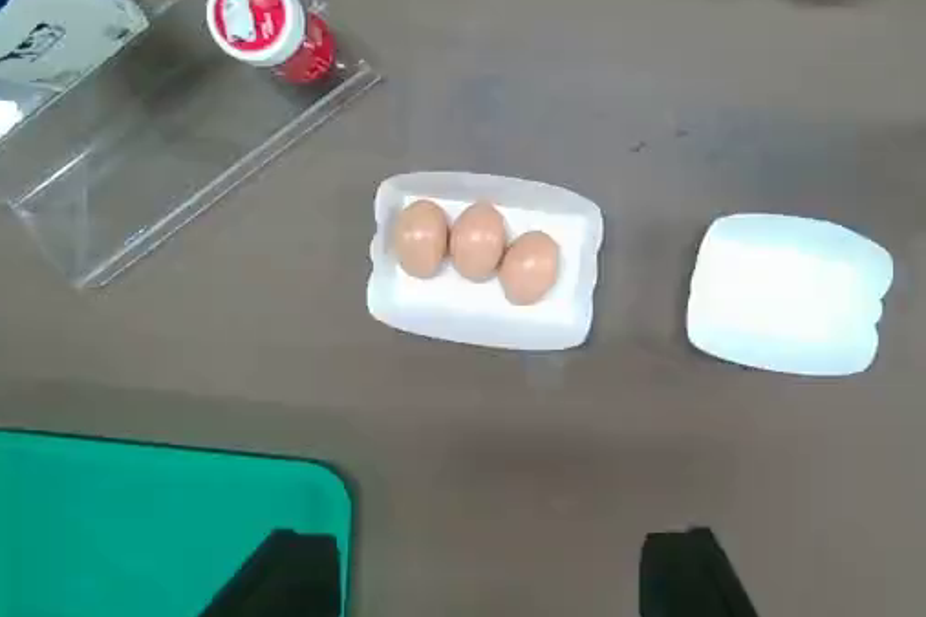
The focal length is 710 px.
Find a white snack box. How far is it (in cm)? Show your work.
Position in the image: (789, 292)
Edges: (690, 281), (882, 307)
Apparent size = √((882 − 690)² + (307 − 281)²) = 194 px
Physical size ≈ 15.3 cm
Depth = focal length × physical size ÷ apparent size = 710 × 15.3 ÷ 194 = 56.0 cm
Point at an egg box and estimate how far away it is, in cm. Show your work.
Position in the image: (443, 304)
Edges: (371, 248), (598, 273)
Apparent size = √((598 − 371)² + (273 − 248)²) = 228 px
Physical size ≈ 17.8 cm
Depth = focal length × physical size ÷ apparent size = 710 × 17.8 ÷ 228 = 55.4 cm
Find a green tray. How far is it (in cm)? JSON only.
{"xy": [134, 553], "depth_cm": 60.3}
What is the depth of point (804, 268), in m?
0.548
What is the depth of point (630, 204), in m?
0.556
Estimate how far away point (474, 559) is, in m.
0.604
